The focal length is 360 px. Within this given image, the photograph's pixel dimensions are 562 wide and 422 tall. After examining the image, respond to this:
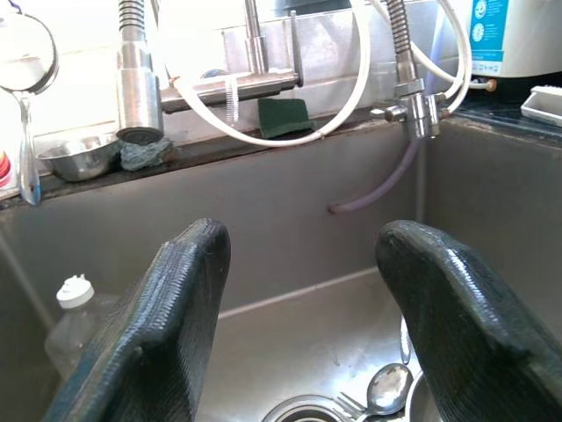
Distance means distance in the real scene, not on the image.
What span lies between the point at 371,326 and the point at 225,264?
0.386 m

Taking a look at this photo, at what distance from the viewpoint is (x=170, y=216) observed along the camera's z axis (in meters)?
0.402

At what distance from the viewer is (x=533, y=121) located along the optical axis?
33.3 centimetres

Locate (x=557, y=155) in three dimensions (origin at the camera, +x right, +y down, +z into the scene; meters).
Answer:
(0.233, -0.040, 0.293)

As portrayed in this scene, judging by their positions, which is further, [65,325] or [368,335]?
[368,335]

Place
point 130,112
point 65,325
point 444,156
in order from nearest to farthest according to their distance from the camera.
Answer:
point 130,112
point 65,325
point 444,156

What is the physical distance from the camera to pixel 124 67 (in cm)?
17.8

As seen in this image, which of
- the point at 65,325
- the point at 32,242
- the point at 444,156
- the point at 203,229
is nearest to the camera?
the point at 203,229

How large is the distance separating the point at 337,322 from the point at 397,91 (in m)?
0.287

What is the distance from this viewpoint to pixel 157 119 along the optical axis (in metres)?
0.178

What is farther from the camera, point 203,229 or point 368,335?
point 368,335

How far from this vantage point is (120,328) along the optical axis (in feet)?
0.187

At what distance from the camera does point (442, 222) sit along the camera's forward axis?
1.495 feet

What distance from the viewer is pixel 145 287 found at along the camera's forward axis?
64 mm

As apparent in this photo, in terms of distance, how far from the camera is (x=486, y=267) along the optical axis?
0.068 metres

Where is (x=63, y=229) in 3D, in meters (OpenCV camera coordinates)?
(-0.233, 0.028, 0.376)

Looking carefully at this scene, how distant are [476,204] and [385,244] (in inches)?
13.78

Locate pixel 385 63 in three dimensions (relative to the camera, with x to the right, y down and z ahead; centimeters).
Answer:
(13.4, -17.8, 44.6)

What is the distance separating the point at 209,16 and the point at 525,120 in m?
0.352

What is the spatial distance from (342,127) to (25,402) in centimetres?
43.8

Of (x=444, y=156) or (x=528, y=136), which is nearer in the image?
(x=528, y=136)

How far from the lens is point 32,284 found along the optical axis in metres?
0.383

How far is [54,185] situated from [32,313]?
0.142 m
